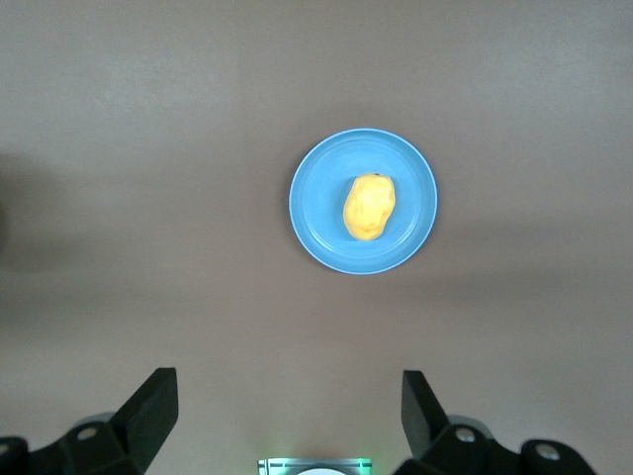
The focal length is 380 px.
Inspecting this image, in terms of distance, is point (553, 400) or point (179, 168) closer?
point (179, 168)

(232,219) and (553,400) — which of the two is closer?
(232,219)

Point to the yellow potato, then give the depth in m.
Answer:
[369,207], 0.486 m

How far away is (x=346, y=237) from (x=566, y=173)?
1.020ft

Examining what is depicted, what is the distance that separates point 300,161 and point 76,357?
471 mm

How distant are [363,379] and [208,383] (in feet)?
0.807

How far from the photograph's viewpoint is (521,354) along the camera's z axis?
58.1cm

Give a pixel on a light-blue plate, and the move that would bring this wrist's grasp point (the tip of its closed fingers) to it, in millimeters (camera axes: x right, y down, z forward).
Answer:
(316, 207), offset (8, -104, 367)

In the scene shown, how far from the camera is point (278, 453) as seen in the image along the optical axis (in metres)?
0.632

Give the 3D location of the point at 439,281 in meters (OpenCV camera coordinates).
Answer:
(0.176, 0.062, 0.557)

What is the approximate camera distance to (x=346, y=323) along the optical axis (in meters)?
0.576

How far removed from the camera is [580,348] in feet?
1.890

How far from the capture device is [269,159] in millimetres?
524

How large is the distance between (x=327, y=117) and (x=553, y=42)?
0.981ft

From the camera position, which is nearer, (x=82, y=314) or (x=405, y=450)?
(x=82, y=314)

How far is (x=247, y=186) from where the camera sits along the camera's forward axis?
0.533 metres

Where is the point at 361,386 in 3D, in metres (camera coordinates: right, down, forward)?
(0.067, 0.231, 0.599)

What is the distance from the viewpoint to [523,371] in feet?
1.926

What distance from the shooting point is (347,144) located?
20.08 inches
